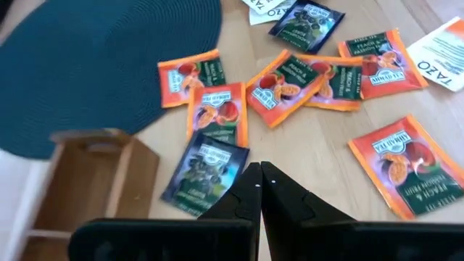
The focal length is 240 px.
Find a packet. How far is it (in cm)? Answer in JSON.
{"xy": [416, 176], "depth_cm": 19.1}
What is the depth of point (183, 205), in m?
0.217
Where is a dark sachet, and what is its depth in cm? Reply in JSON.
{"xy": [307, 25], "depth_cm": 28.3}
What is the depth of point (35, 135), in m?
0.286
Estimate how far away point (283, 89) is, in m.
0.244
